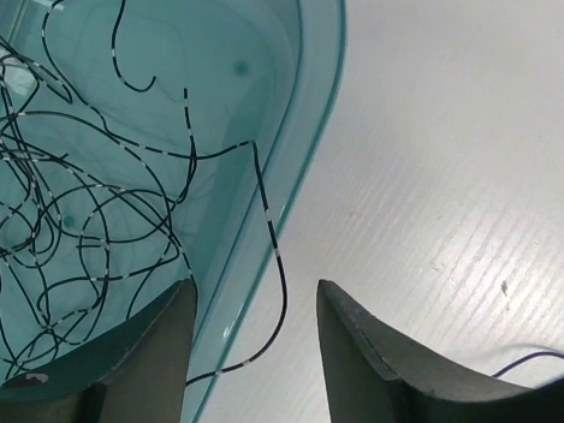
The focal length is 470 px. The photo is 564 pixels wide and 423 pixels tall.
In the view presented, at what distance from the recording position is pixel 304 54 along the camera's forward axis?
16.5 cm

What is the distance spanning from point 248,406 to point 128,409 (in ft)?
0.680

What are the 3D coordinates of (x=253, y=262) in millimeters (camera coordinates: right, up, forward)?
(-16, -28, 257)

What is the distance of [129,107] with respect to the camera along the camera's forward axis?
0.262 m

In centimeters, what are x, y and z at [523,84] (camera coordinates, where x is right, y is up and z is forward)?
(11.2, 5.9, 22.6)

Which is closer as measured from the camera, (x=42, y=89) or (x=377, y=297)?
(x=377, y=297)

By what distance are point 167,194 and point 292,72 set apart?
94 millimetres

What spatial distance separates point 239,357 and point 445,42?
195 mm

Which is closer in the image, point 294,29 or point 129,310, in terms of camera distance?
point 294,29

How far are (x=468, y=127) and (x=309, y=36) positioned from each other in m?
0.106

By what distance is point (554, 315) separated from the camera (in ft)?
0.763

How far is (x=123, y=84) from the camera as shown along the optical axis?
0.859ft

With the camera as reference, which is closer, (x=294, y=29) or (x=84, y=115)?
(x=294, y=29)

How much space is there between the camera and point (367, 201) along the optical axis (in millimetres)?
244

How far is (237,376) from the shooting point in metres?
0.266

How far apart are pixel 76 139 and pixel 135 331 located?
8.05 inches

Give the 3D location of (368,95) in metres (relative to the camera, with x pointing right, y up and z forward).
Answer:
(0.043, 0.057, 0.239)

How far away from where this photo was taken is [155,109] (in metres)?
0.260

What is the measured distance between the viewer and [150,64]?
25.8 cm

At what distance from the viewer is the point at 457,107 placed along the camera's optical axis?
0.232 m

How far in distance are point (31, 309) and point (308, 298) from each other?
6.95 inches
